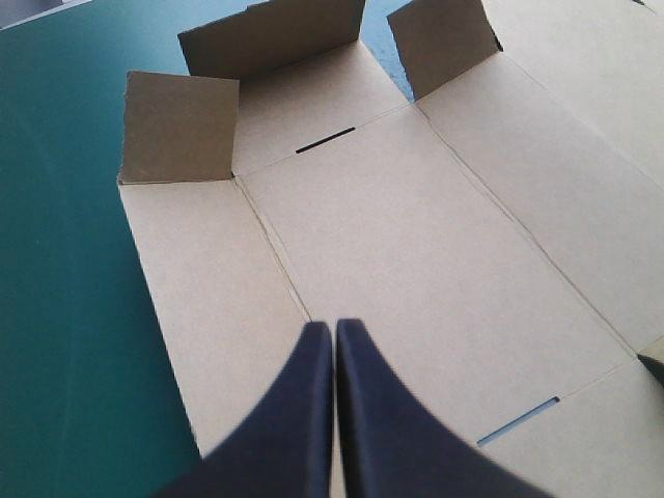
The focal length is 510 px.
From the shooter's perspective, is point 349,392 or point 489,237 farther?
point 489,237

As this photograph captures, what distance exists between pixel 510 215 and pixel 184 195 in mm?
254

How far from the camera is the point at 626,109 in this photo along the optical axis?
0.437m

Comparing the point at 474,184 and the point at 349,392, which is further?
the point at 474,184

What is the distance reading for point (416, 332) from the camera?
13.67 inches

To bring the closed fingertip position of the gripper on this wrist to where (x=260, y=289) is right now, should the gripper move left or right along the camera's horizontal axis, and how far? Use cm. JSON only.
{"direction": "left", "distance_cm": 4.8}

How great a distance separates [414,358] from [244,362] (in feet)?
0.363

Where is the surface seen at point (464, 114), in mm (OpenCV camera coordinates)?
(120, -96, 454)

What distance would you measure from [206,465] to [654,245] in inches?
15.15

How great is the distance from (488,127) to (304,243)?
190mm

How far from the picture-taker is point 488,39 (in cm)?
48.2

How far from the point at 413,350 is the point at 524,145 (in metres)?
0.202

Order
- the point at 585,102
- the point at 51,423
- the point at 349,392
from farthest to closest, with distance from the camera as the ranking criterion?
the point at 585,102, the point at 51,423, the point at 349,392

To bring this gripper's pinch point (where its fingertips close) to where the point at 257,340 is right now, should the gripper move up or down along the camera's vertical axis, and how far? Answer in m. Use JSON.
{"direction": "down", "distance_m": 0.043}

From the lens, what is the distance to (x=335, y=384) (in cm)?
10.0

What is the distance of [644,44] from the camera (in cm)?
47.9

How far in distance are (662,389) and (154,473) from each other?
1.017 feet

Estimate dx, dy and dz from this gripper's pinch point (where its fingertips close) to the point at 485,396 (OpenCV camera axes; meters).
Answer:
(0.096, 0.076, 0.199)

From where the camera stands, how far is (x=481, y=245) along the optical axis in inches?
14.94

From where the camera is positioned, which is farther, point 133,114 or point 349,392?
point 133,114

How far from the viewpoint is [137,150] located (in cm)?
39.5

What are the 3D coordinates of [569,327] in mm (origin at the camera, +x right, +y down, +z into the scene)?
(157, 68, 338)

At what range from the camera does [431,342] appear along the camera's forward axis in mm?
342

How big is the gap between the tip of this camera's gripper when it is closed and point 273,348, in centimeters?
21.5

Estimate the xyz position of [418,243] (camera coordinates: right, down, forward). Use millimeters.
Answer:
(69, 15, 387)

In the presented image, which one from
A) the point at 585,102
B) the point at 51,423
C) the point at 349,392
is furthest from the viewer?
the point at 585,102

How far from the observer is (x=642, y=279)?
1.148ft
